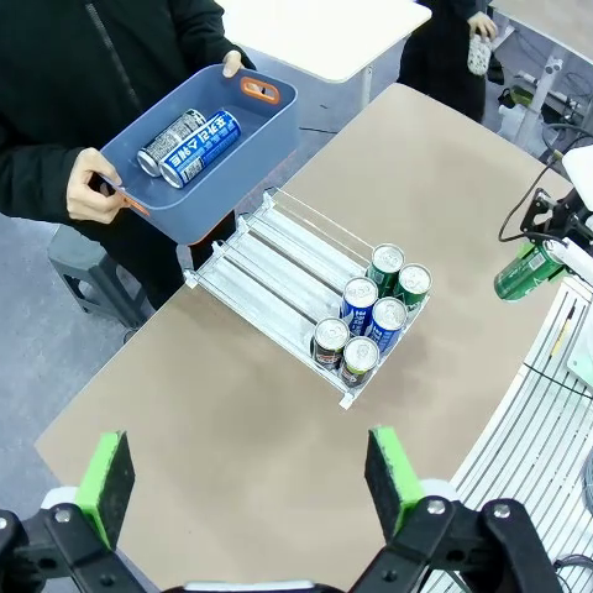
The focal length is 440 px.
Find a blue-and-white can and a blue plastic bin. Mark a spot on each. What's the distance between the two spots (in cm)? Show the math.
Blue-and-white can: pixel (360, 299), depth: about 63.9 cm
Blue plastic bin: pixel (263, 101), depth: about 67.1 cm
Difference in the image plane: about 34.9 cm
Depth difference = 67.1 - 63.9 = 3.2 cm
Total distance = sqrt(difference in the image plane^2 + depth difference^2) = sqrt(34.9^2 + 3.2^2) = 35.0 cm
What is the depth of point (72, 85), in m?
0.60
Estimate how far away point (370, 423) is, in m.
0.70
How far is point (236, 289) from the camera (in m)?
0.82
